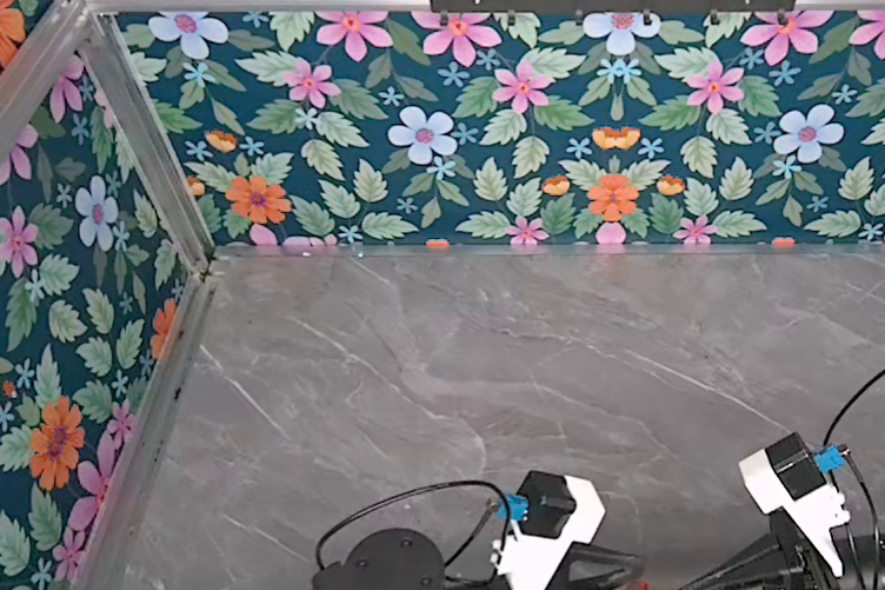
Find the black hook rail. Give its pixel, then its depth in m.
(508, 0), 0.937 m
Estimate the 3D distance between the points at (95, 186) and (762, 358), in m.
0.848
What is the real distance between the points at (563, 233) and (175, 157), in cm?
53.2
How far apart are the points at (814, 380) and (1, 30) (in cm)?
97.0
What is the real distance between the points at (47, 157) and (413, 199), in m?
0.442
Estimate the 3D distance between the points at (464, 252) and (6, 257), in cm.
56.7
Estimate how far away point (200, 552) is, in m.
0.952
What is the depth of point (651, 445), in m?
1.035
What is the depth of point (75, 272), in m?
0.993
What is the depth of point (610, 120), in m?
1.111
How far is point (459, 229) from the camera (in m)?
1.233
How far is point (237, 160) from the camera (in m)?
1.152
